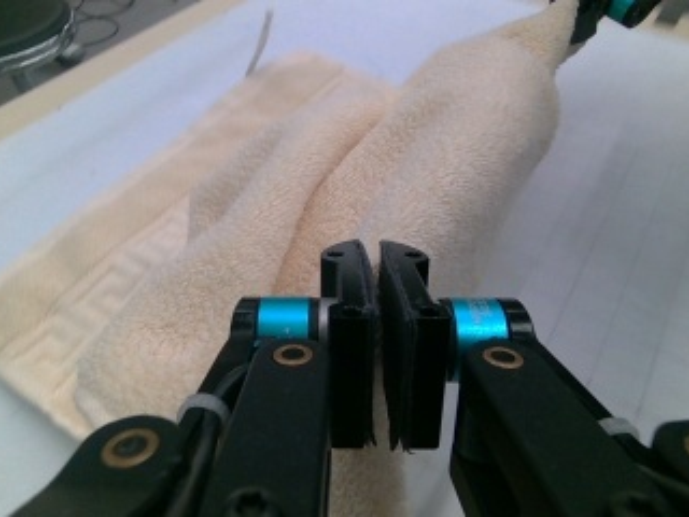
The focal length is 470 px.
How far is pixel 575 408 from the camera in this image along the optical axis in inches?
2.44

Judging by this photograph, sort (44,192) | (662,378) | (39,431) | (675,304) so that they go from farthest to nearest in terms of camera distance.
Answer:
(44,192), (675,304), (662,378), (39,431)

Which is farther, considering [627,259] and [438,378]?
[627,259]

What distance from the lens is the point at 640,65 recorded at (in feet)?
1.378

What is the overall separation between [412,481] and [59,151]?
13.06 inches

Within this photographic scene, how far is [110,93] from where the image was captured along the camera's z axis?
0.392 metres

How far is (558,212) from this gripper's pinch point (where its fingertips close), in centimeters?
23.7

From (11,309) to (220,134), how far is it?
18.1 cm

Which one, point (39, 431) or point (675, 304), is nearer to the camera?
point (39, 431)

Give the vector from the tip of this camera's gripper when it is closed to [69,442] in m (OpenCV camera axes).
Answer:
(-0.133, 0.079, 0.098)

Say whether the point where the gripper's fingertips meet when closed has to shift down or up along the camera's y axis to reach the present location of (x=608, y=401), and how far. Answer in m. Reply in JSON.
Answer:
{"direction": "down", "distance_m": 0.062}

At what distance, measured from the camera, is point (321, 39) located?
44.9 cm

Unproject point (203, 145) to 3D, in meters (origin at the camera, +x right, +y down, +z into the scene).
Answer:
(-0.105, -0.084, 0.343)

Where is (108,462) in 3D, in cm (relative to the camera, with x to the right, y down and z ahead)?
(-2.7, 2.4, 5.3)

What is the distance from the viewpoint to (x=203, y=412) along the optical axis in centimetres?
6.3

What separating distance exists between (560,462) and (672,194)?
335 millimetres

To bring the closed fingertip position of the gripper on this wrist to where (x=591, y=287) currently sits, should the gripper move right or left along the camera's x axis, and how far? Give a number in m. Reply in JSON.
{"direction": "right", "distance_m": 0.135}

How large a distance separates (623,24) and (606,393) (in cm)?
17.6

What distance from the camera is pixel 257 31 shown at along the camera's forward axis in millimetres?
459

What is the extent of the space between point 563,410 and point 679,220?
1.008ft

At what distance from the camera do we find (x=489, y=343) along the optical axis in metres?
0.077

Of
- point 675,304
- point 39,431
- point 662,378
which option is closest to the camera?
point 39,431

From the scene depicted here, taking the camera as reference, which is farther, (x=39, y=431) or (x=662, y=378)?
(x=662, y=378)

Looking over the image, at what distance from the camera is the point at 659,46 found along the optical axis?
17.41 inches

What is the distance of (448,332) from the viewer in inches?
3.20

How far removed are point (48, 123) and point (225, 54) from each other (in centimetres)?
16.4

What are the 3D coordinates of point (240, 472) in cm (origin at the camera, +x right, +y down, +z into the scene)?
(-1.1, 2.3, 5.0)
